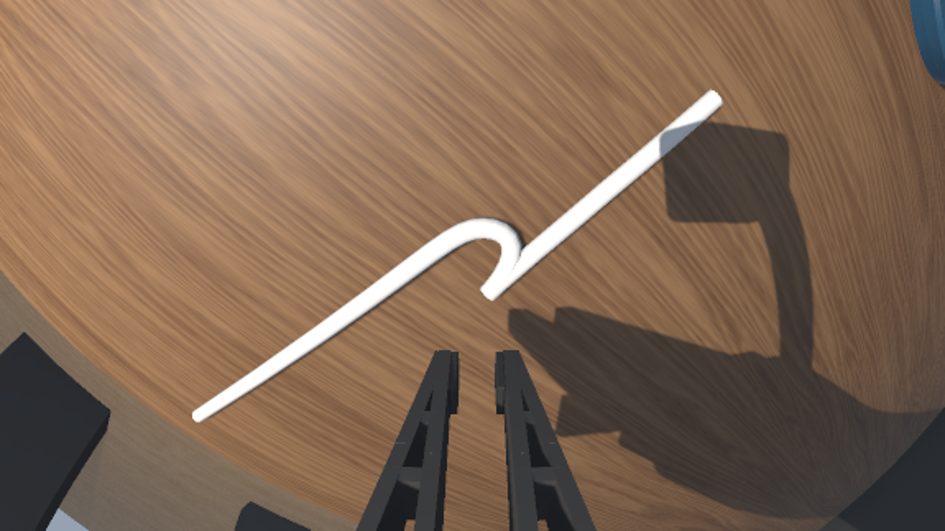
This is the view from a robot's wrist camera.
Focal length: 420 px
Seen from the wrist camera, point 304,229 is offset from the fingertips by 6 cm left.
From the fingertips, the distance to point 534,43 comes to 10 cm.
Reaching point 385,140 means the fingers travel 3 cm left, 5 cm up and 4 cm forward.
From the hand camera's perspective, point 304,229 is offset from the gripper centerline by 2 cm up.
